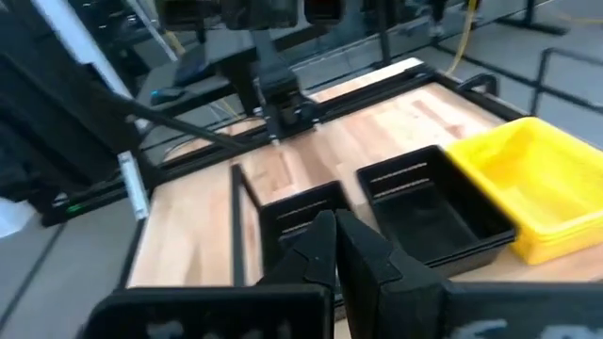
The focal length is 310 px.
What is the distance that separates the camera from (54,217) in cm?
74.5

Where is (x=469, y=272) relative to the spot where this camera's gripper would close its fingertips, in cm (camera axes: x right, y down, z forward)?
(16.4, 9.1, 21.7)

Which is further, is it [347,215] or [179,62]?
[179,62]

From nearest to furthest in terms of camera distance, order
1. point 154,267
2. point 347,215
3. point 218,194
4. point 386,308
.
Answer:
point 386,308
point 347,215
point 154,267
point 218,194

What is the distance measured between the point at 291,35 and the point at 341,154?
0.59 m

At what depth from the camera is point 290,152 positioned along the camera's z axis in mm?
693

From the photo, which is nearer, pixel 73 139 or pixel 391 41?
pixel 73 139

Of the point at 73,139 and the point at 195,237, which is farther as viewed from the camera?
the point at 73,139

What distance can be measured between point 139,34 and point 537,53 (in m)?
4.06

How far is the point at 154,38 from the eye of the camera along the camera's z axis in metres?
3.58

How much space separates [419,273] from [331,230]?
0.03 m

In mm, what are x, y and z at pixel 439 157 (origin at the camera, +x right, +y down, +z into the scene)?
(169, -17, 389)

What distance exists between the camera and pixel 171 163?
2.579ft

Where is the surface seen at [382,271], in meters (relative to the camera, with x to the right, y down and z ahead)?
(0.015, 0.021, 0.063)

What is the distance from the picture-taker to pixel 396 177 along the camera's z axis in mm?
411

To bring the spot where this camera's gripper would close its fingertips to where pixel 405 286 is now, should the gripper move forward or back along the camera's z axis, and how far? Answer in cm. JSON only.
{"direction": "back", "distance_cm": 5.2}

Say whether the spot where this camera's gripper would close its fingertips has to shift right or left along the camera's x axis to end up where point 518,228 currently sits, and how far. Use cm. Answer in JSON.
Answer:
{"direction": "right", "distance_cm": 18.2}

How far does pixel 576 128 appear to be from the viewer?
1.73 metres

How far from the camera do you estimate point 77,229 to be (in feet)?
8.05

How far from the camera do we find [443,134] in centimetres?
58.7

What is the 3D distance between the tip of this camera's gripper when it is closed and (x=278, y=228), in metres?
0.31

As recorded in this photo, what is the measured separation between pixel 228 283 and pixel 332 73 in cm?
315.4

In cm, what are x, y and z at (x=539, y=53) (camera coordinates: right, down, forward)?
(196.3, -99.8, 255.8)

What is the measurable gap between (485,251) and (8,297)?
287.6cm

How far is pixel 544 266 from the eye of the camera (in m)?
0.31

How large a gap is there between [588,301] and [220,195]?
2.119 ft

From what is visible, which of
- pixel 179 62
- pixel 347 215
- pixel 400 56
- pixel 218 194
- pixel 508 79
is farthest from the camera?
pixel 400 56
